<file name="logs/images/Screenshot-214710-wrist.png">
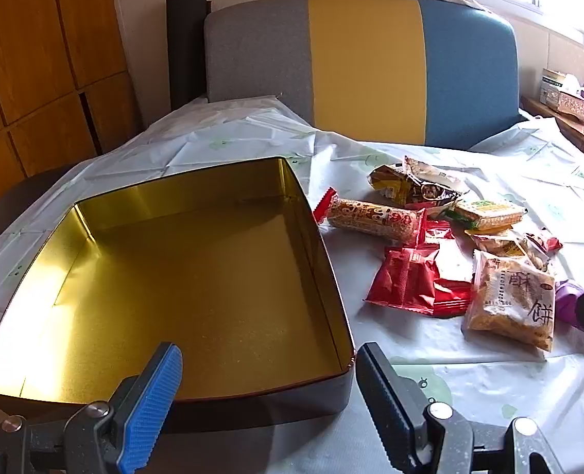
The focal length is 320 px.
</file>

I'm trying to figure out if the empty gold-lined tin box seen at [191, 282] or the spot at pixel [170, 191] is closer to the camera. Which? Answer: the empty gold-lined tin box seen at [191, 282]
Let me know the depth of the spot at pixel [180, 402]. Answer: 13.0 cm
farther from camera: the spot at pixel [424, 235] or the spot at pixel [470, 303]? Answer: the spot at pixel [424, 235]
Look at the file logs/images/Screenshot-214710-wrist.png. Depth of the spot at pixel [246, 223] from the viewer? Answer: 33.7 cm
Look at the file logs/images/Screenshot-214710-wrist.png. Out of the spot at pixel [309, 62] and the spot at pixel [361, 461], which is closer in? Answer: the spot at pixel [361, 461]
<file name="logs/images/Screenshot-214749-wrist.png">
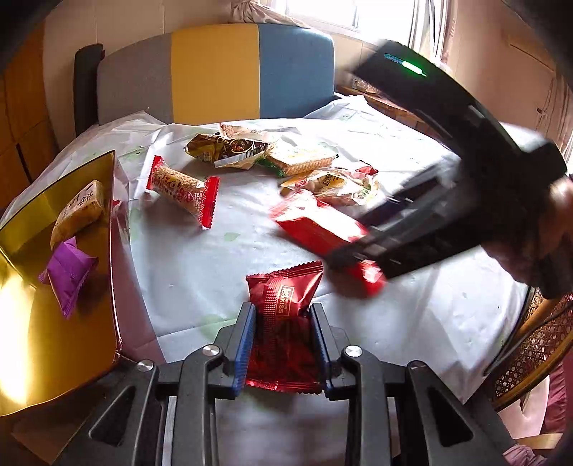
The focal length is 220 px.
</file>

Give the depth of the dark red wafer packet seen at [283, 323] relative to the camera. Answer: 10.8 cm
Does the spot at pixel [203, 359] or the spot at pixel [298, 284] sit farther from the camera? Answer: the spot at pixel [298, 284]
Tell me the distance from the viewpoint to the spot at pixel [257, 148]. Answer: 24.1 cm
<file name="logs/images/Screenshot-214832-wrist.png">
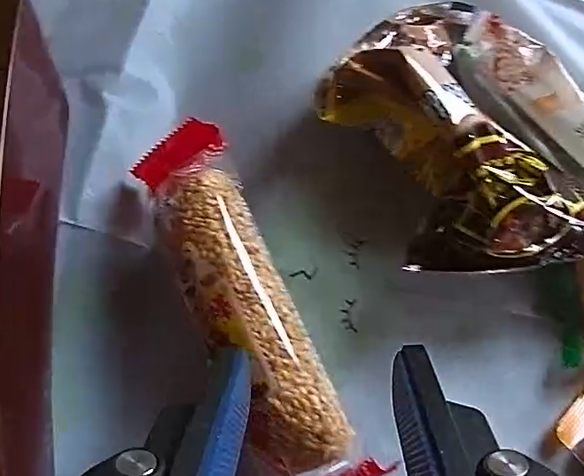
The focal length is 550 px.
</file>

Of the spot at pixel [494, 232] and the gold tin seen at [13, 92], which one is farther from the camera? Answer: the spot at pixel [494, 232]
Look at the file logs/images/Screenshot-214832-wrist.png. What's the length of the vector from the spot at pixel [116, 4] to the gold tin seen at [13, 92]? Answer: 8.2 cm
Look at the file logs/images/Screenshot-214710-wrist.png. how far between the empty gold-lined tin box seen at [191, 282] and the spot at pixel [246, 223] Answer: 9.4 cm
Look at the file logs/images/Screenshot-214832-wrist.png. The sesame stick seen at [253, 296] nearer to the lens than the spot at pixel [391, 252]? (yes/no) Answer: yes
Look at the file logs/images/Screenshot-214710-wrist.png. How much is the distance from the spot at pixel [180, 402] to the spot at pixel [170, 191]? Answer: 27.4 cm
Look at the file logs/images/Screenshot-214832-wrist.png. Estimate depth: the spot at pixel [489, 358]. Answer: 17.5 cm
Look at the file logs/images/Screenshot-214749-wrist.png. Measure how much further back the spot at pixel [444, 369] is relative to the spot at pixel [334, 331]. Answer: 2.3 cm
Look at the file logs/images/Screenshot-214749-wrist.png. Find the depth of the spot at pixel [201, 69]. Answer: 62.1 cm
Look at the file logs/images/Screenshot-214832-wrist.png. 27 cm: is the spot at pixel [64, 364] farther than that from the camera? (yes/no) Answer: no
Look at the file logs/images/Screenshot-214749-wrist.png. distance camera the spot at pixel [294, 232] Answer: 18.4 cm
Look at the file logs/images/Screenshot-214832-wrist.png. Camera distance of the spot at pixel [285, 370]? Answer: 13.6 cm
